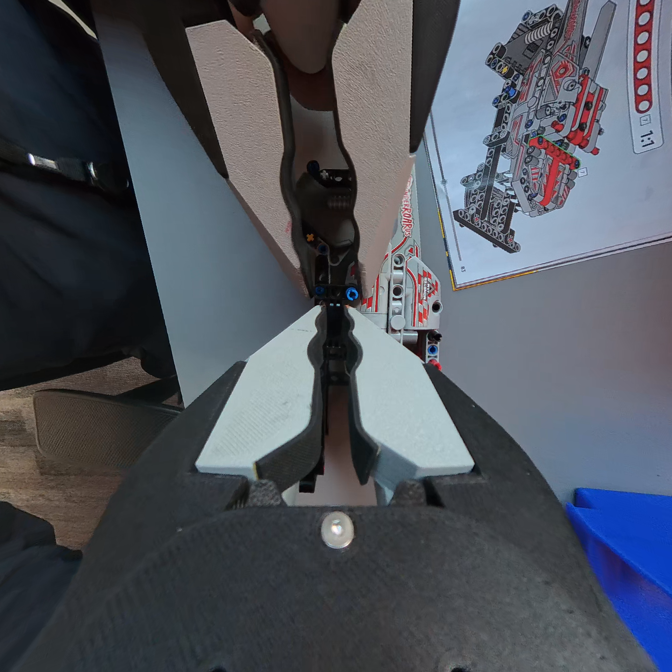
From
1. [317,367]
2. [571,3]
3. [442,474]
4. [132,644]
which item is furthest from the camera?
[571,3]

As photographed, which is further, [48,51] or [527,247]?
[48,51]

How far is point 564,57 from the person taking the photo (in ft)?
0.522

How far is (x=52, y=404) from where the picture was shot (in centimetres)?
36.1

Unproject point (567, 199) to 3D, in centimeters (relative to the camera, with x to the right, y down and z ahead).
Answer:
(14.2, -8.4, 17.3)

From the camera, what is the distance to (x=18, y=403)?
1341 millimetres

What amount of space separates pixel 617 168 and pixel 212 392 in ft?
0.807

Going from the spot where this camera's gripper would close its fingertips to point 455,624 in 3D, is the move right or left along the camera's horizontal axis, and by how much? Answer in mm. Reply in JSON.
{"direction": "right", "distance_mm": 17}

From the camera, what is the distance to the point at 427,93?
0.091 m

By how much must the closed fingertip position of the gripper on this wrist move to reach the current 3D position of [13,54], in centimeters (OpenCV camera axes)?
(-22.0, -17.8, 4.0)

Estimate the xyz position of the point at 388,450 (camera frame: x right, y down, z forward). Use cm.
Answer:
(1.3, 2.8, 6.8)

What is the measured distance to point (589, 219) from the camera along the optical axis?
0.566 ft

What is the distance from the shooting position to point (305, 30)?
10.1 centimetres

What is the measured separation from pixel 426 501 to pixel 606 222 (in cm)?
21.0

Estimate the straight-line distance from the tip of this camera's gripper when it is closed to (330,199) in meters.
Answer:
0.062

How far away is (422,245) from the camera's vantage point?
0.648 ft

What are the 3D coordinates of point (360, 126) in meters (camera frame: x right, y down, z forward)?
(0.008, -0.072, 0.097)

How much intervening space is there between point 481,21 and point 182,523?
0.264 m

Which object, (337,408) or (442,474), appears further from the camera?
(337,408)

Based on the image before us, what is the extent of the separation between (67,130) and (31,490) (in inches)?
80.06

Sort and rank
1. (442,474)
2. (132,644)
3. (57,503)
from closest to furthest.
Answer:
1. (132,644)
2. (442,474)
3. (57,503)

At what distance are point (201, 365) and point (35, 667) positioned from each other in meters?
0.231

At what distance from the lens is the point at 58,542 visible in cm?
143.9

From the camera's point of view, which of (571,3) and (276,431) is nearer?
(276,431)

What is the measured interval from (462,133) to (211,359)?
0.253 m

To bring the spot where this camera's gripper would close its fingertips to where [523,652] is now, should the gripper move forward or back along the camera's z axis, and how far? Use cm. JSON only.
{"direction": "back", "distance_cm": 11.5}

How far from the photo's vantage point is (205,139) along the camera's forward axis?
0.102 metres
